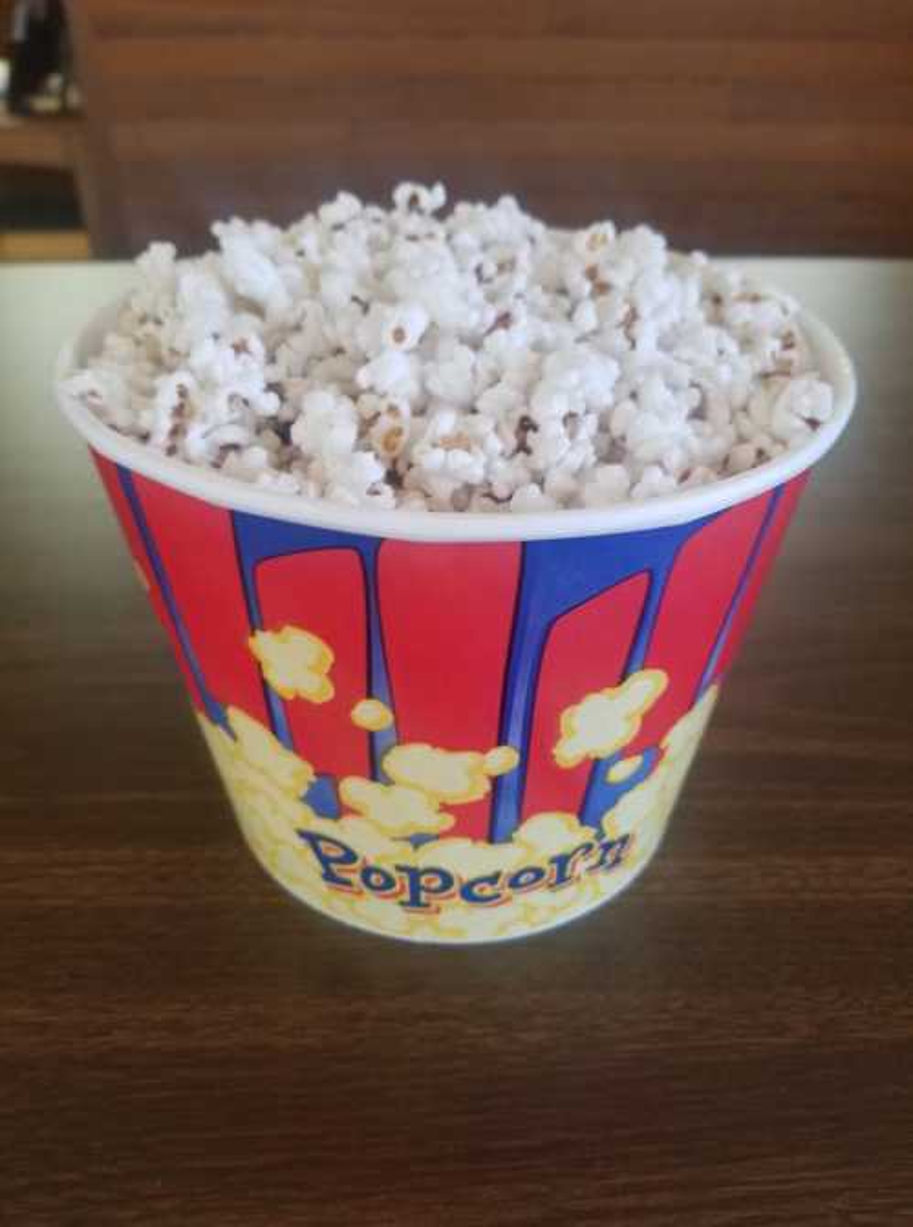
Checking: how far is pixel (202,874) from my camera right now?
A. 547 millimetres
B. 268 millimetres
A
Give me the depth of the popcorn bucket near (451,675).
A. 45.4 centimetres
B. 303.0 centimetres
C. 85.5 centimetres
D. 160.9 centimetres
A
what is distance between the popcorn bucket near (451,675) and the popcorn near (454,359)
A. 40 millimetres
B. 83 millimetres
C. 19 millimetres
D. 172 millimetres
B
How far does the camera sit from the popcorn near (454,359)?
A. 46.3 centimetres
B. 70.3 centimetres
A
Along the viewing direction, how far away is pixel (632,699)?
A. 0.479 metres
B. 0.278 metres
A
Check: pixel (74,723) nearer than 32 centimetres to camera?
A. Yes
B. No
B
